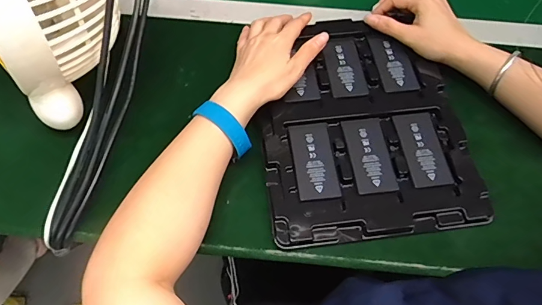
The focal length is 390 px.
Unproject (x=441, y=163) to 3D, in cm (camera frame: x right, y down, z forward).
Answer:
(18.0, 1.1, 41.2)

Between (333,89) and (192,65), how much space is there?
0.172 metres

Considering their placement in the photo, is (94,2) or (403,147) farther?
(403,147)

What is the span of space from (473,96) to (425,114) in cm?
6.9

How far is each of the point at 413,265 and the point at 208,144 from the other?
0.751 ft

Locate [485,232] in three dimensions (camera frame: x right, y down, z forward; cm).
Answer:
(21.5, 8.0, 39.1)

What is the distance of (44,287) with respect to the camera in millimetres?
1086

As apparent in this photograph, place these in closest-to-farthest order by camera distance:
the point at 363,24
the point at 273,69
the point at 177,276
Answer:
1. the point at 177,276
2. the point at 273,69
3. the point at 363,24

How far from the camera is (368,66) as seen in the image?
46.9 cm

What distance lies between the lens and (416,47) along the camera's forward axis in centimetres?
46.9

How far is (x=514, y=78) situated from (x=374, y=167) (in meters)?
0.189

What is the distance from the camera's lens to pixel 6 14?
0.300 meters

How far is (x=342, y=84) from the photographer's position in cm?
45.7

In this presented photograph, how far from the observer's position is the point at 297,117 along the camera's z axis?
1.425 ft

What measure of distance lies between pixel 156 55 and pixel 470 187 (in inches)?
15.47

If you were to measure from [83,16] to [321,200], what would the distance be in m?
0.278

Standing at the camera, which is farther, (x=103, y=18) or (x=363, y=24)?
(x=363, y=24)

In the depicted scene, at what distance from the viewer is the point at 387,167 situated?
41.0 centimetres

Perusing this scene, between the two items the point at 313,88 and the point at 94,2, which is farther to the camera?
the point at 313,88

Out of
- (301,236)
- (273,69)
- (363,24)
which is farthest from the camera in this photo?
(363,24)

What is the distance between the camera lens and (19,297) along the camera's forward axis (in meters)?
1.047

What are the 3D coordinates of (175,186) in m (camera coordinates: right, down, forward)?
(-0.087, 0.031, 0.356)

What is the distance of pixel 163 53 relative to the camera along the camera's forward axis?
49.0cm
